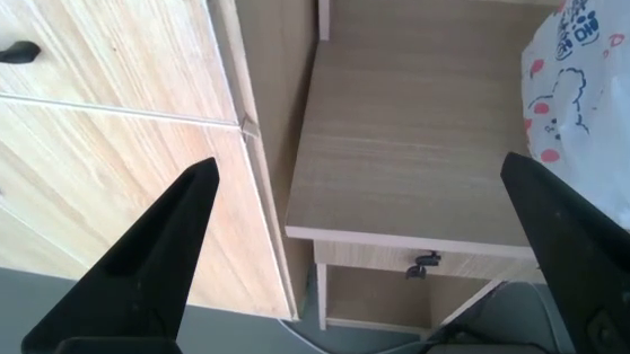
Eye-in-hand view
The distance from the camera to pixel <235, 97> is 32.5 centimetres.
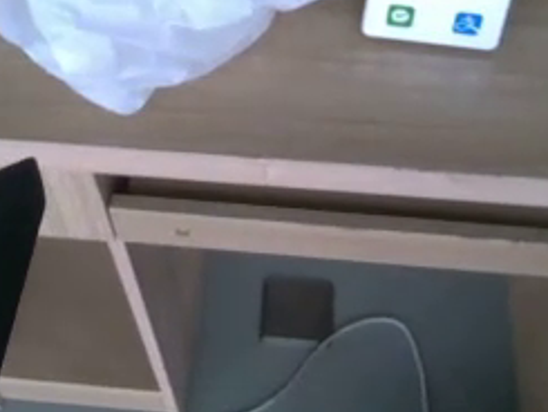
The distance from the camera to pixel <43, 379> is 100.0 centimetres.
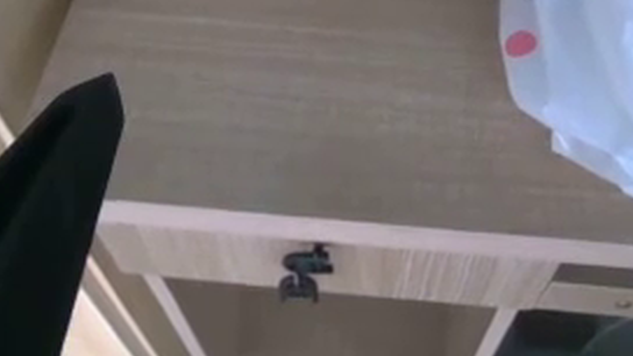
The distance from the camera to pixel <352, 273> is 49.5 centimetres.
